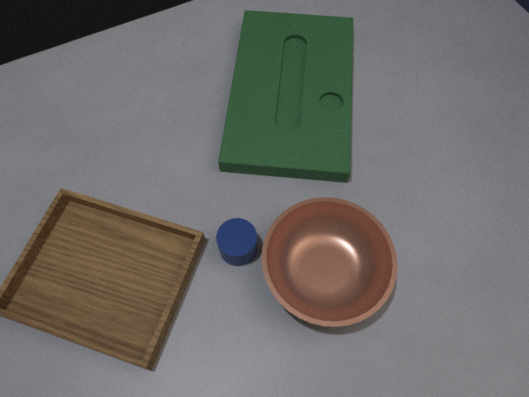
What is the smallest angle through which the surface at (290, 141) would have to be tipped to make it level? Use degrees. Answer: 0 degrees.
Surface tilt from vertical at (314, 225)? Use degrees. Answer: 46 degrees.
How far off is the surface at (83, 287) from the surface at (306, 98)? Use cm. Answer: 20.9 centimeters.
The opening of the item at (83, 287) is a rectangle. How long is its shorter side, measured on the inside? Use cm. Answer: 8.2 centimeters.
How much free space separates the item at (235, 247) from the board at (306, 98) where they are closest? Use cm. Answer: 4.5 centimeters.
